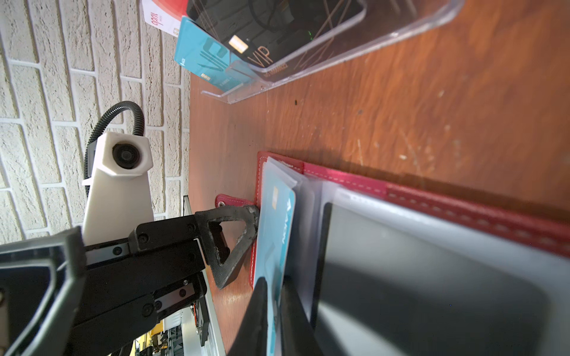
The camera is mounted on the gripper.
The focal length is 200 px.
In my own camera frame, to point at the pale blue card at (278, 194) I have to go up.
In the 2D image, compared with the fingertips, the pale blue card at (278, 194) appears higher.
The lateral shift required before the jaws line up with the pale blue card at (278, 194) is 4 mm right.
